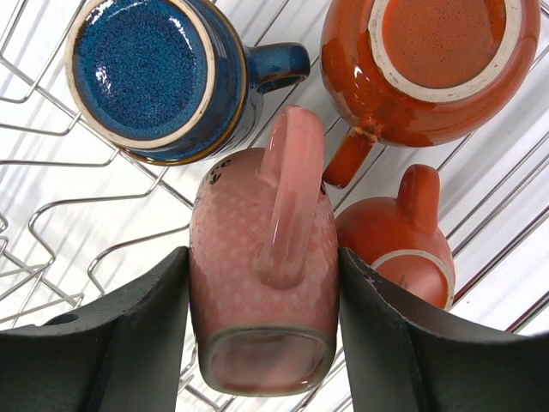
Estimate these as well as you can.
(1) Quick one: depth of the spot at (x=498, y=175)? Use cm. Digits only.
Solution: 19.9
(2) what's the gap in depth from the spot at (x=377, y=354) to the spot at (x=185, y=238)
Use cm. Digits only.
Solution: 13.3
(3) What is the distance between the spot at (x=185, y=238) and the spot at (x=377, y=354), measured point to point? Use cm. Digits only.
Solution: 15.9
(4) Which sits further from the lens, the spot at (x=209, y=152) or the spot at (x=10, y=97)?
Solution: spot at (x=10, y=97)
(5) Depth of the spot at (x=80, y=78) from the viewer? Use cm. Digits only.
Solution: 10.8
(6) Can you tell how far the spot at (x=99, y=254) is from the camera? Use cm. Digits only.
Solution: 22.9
